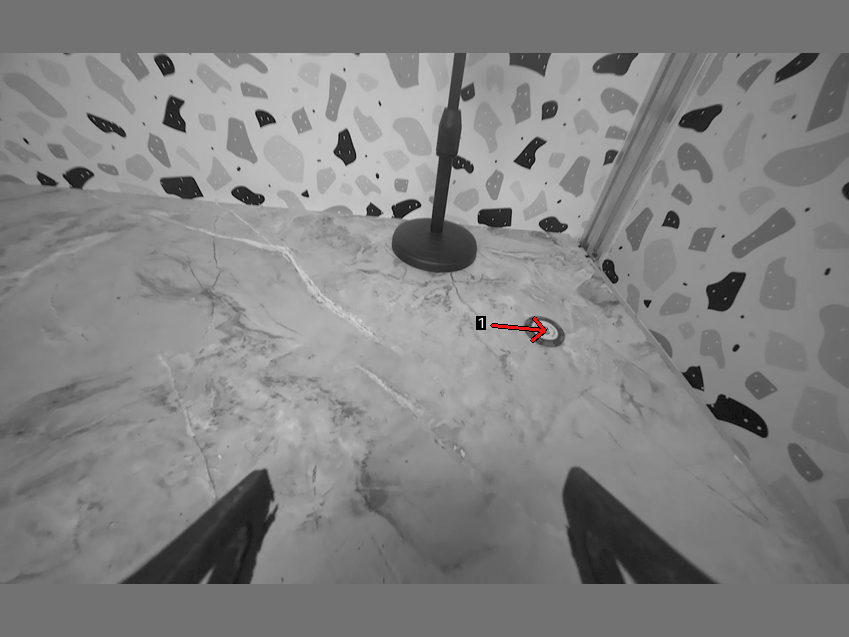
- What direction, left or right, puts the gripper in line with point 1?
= right
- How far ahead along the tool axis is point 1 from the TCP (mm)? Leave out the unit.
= 207
